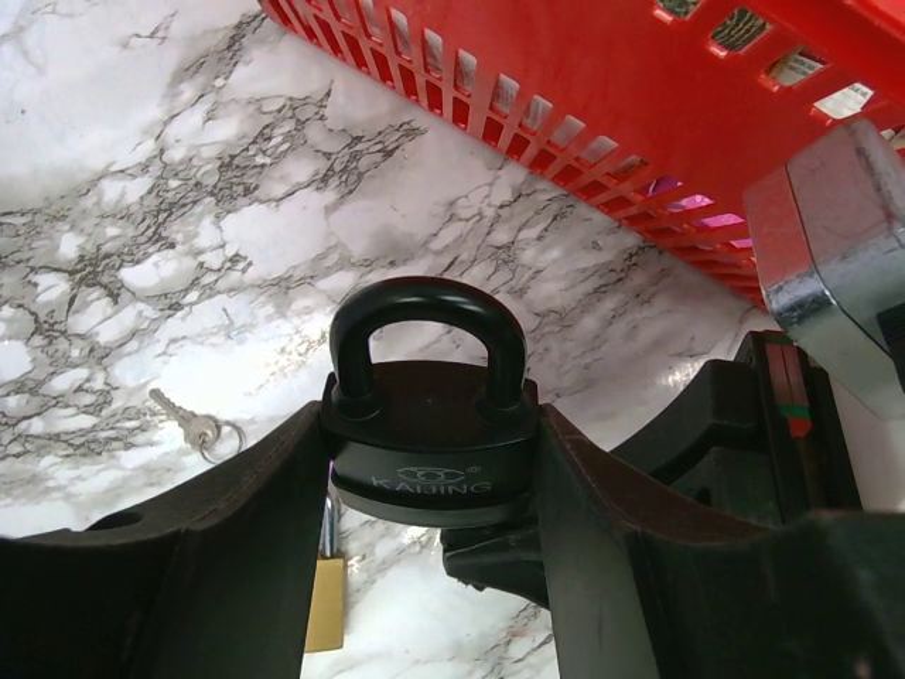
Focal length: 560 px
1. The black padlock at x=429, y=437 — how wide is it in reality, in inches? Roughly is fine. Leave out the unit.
2
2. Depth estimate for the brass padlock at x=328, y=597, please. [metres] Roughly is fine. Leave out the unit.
0.30
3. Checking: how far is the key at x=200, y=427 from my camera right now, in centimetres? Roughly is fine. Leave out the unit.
30
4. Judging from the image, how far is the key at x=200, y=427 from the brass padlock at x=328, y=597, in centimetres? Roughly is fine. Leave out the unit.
12
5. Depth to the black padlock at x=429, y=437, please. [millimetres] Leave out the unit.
127
